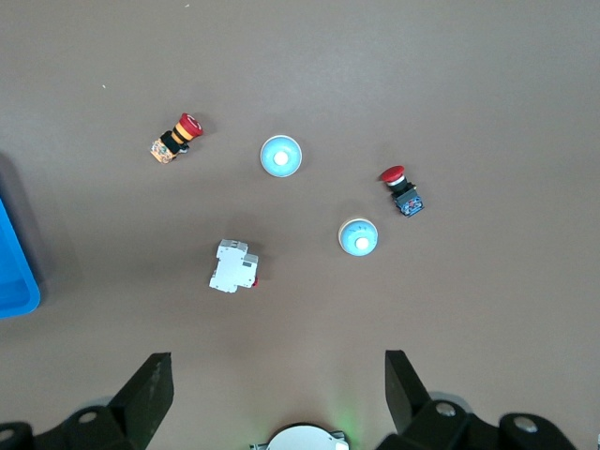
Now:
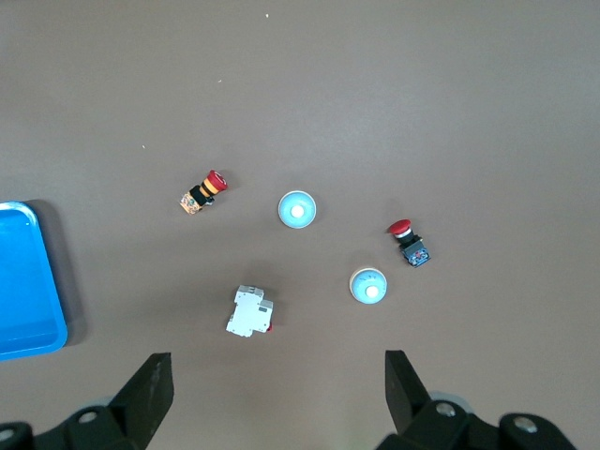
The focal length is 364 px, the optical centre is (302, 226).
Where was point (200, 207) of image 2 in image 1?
[173, 155]
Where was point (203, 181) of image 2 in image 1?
[175, 126]
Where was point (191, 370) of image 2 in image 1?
[176, 327]
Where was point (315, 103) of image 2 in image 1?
[299, 33]
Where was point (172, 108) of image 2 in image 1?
[134, 39]
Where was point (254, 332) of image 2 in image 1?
[239, 287]
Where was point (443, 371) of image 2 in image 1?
[434, 321]
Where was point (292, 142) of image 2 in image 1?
[274, 79]
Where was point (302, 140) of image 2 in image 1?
[285, 76]
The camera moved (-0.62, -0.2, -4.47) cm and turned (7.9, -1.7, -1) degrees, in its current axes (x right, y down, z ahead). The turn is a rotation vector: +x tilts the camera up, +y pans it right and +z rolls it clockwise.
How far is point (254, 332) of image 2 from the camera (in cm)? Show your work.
Match in image 1: (239, 287)
Lens distortion: small
Without the rotation = (239, 287) rotated by (-7.9, 1.7, 1) degrees = (247, 339)
Disparity in x = 247 - 254 = -7 px, too small to triangulate
Depth by eye: about 65.2 cm
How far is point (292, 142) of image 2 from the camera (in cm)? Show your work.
Match in image 1: (274, 79)
Lens distortion: small
Without the rotation = (274, 79) rotated by (-7.9, 1.7, 1) degrees = (288, 134)
Disparity in y = 134 - 142 = -8 px, too small to triangulate
Depth by eye: about 60.5 cm
